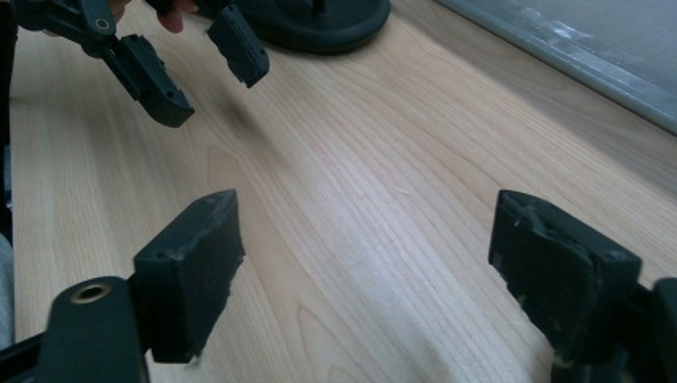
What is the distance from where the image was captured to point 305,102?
0.249 m

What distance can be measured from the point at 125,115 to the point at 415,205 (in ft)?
0.738

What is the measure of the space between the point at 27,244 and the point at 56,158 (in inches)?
2.71

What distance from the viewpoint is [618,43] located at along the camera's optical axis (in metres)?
0.244

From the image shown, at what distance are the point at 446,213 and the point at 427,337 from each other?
0.216 ft

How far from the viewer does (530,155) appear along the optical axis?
20.4cm

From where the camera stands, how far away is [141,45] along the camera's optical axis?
152mm

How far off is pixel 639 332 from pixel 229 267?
0.085 m

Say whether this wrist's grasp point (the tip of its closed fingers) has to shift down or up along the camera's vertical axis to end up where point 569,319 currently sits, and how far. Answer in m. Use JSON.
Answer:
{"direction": "down", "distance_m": 0.019}

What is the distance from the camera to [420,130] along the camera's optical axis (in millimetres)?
224

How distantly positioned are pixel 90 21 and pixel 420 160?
0.568ft

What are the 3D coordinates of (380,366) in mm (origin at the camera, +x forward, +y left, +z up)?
(148, -18, -75)

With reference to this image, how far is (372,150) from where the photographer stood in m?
0.218

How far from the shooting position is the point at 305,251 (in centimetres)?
18.2

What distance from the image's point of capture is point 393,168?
208 mm

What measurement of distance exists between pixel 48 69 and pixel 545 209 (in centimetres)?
40.1

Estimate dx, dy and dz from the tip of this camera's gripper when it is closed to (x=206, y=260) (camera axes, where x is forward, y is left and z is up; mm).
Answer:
(-37, 37, -9)

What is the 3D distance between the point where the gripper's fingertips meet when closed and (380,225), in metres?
0.076

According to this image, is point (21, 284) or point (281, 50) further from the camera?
point (281, 50)

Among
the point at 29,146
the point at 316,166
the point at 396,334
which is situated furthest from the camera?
the point at 29,146

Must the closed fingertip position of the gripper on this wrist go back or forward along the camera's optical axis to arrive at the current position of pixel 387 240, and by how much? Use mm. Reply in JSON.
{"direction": "forward", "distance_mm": 69}

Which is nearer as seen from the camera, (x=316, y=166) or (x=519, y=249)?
(x=519, y=249)

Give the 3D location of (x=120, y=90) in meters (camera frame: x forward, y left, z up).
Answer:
(0.281, 0.177, 0.082)

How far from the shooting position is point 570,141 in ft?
0.679

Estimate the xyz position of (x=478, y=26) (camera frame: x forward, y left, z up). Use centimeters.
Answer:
(28.3, -11.5, 13.5)

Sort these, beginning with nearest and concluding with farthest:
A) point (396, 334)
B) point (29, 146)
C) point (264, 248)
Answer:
point (396, 334), point (264, 248), point (29, 146)

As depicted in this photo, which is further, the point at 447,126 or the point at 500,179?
the point at 447,126
